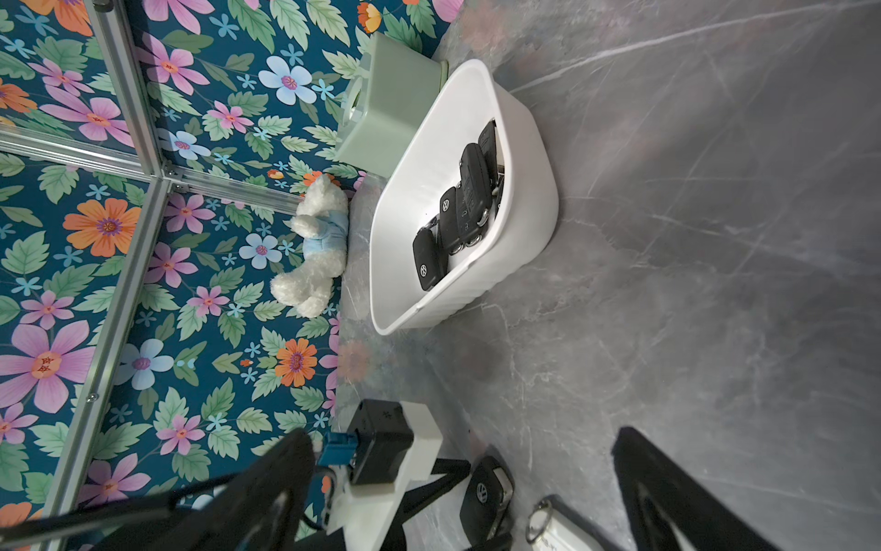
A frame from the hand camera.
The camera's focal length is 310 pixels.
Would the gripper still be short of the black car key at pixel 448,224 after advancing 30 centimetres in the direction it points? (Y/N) N
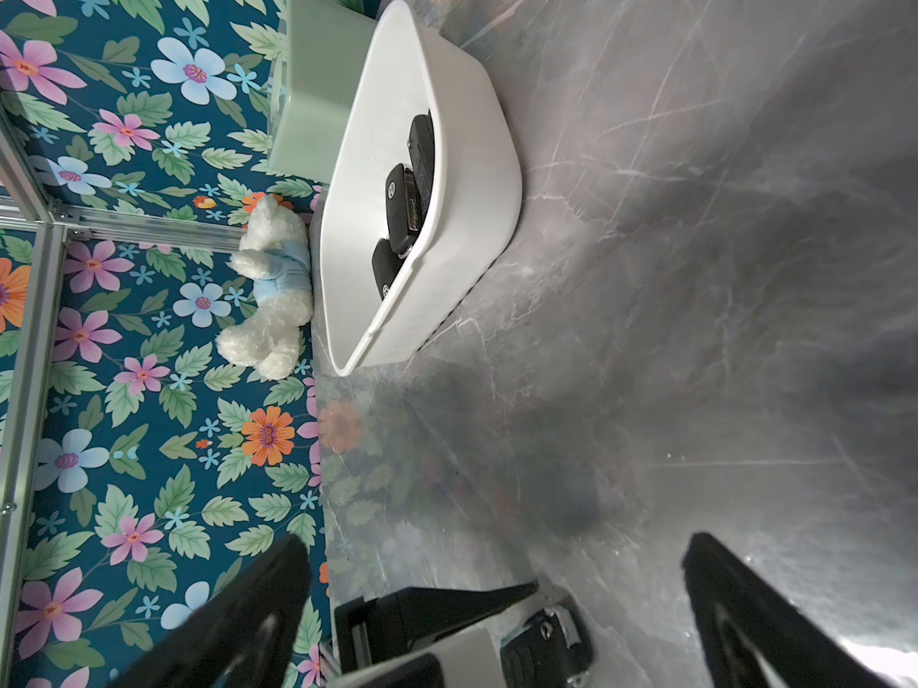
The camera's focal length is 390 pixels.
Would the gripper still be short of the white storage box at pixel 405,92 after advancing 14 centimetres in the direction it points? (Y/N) Y
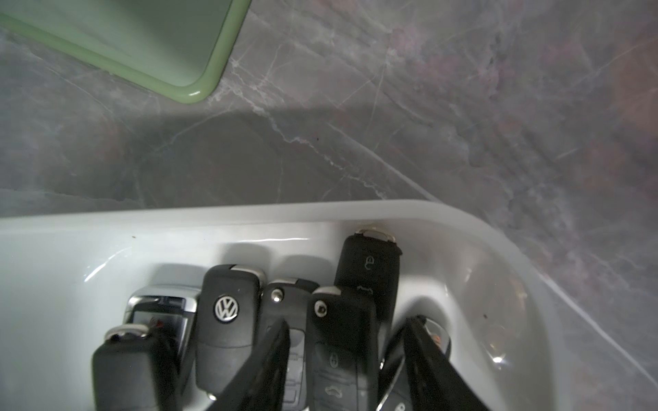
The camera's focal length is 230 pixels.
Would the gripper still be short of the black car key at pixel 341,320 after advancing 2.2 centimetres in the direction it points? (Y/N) N
